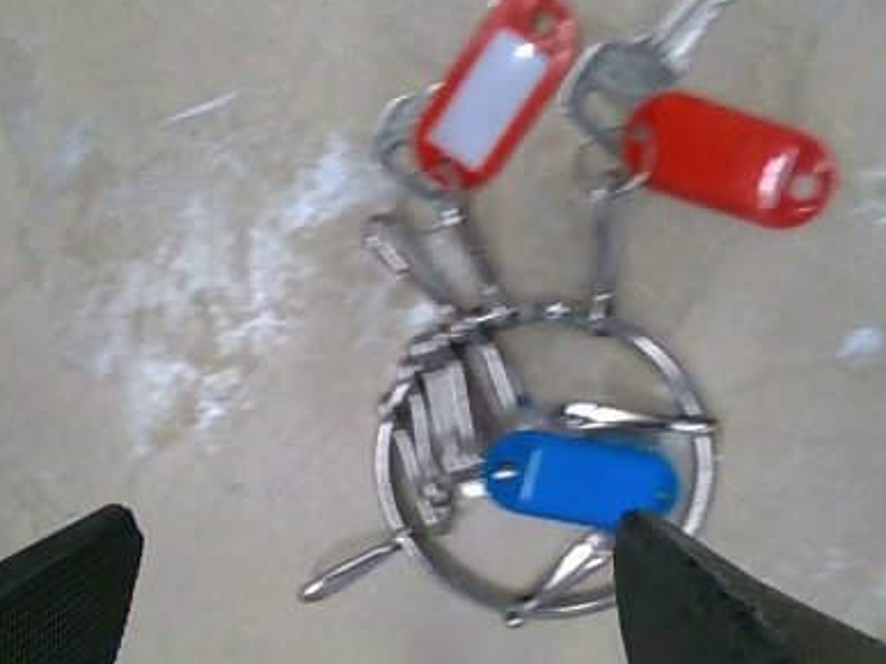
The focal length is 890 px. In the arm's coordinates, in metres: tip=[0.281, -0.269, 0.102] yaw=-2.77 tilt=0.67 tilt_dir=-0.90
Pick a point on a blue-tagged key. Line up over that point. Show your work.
Blue-tagged key: at (584, 481)
Spot straight below the gripper: (465, 415)
Error right in the image ≈ 0.031 m
Error up in the image ≈ -0.012 m
Image right, in the arm's axes = (cos(yaw), sin(yaw)) = (cos(-2.77), sin(-2.77)) = (-0.932, -0.363)
Image up, in the arm's axes = (-sin(yaw), cos(yaw)) = (0.363, -0.932)
Move = error right · image right + error up · image up = 0.031 · (-0.932, -0.363) + (-0.012) · (0.363, -0.932) = (-0.033, 0.000) m
Goal = tip + move = (0.281, -0.269) + (-0.033, 0.000) = (0.248, -0.269) m
Length of the move = √((-0.033)² + 0.000²) = 0.033 m
Lined up before the move (within 0.02 m)? 0.033 ≥ 0.02, so no
